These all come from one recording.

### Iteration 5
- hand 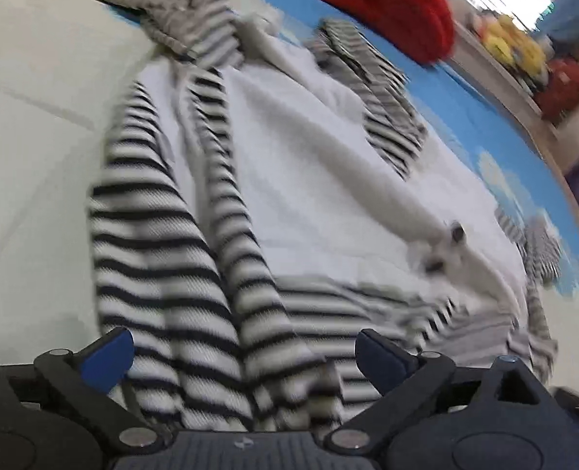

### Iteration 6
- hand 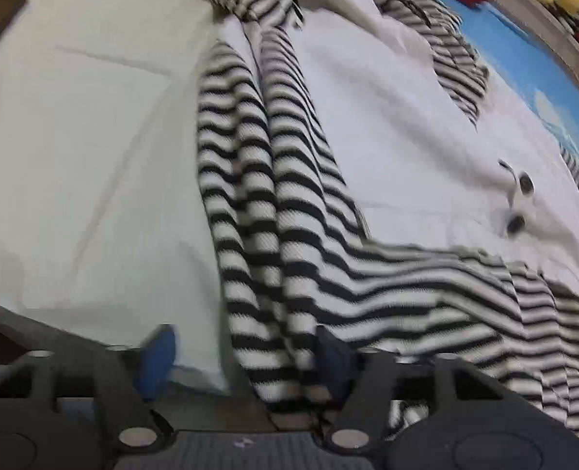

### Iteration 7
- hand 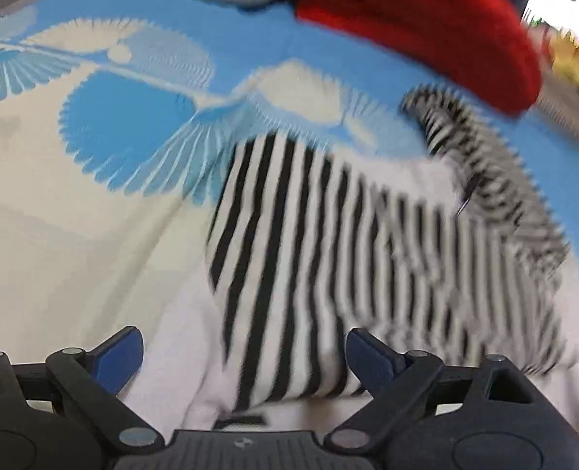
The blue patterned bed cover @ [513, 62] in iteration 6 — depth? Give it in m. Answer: 0.654 m
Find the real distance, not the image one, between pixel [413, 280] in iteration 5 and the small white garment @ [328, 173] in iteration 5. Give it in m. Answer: 0.130 m
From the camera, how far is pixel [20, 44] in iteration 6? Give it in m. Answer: 0.207 m
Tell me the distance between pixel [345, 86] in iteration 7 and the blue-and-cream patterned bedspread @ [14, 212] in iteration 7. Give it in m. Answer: 0.421 m
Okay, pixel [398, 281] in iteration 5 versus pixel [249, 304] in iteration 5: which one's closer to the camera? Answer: pixel [249, 304] in iteration 5
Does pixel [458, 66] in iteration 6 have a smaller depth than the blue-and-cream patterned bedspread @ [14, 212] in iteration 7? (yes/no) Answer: no
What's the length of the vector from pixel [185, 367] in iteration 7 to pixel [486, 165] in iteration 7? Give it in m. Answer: 0.388 m
